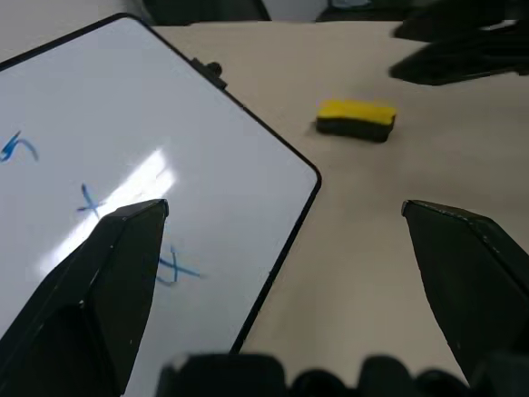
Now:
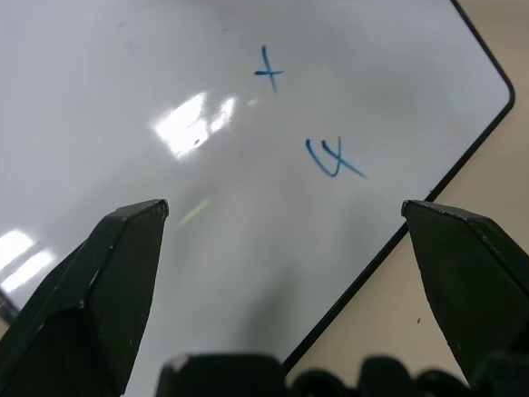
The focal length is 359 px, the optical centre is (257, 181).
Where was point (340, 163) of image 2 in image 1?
[177, 270]
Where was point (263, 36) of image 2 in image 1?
[82, 175]
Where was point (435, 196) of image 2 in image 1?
[274, 276]
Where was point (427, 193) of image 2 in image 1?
[267, 274]
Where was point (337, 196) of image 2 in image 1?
[178, 302]
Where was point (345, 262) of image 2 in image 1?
hidden
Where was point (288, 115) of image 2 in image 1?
hidden
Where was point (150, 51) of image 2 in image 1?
out of view
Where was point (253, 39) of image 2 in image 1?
[72, 180]
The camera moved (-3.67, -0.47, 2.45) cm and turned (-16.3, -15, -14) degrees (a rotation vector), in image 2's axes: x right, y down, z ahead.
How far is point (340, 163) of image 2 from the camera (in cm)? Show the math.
In image 1: (177, 270)
Lens distortion: small
With the camera's turn undone = (177, 270) rotated by (16.3, 15, 14) degrees = (267, 156)
Disparity in x = 267 - 340 = -73 px
Pixels from centre = 267 - 257 = 10 px
Depth = (focal length * move right - pixels from centre * move ahead) / disparity = (359 * (-3.67) - 10 * 2.45) / (-73) = (-1317.53 - 24.5) / (-73) = -1342.03 / (-73) = 18.4 cm
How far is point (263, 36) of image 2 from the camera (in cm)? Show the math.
In image 1: (82, 175)
Lens distortion: small
With the camera's turn undone = (82, 175) rotated by (16.3, 15, 14) degrees = (199, 44)
Disparity in x = 199 - 263 = -64 px
Pixels from centre = 199 - 257 = -58 px
Depth = (focal length * move right - pixels from centre * move ahead) / disparity = (359 * (-3.67) - (-58) * 2.45) / (-64) = (-1317.53 - (-142.1)) / (-64) = -1175.43 / (-64) = 18.4 cm
